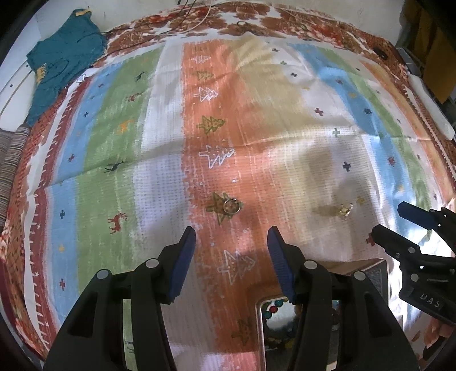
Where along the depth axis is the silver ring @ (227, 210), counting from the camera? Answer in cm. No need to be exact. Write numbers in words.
Twenty centimetres.
